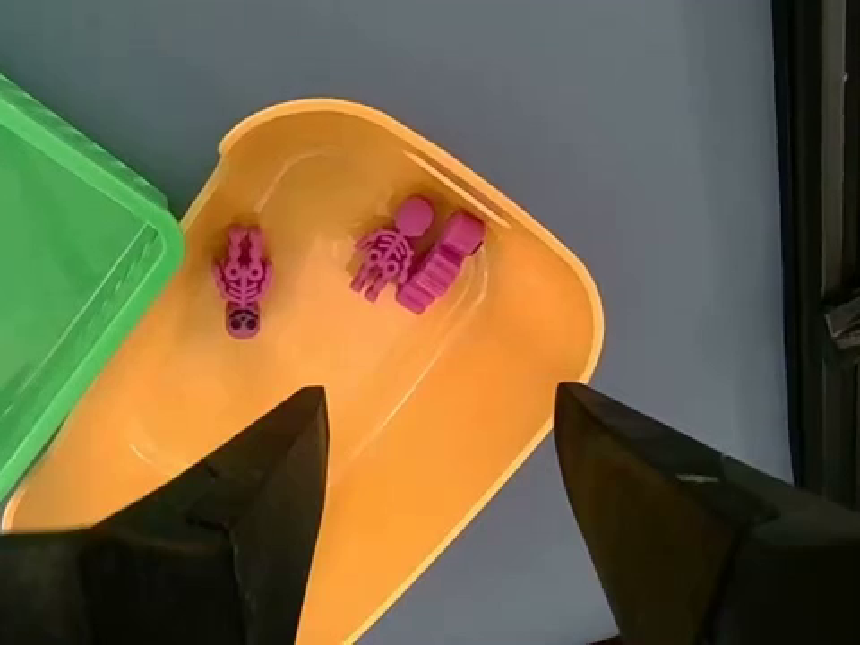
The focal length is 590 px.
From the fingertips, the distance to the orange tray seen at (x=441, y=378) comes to 9 centimeters.
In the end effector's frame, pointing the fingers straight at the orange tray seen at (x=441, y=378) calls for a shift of 1 centimeter right and 3 centimeters down.
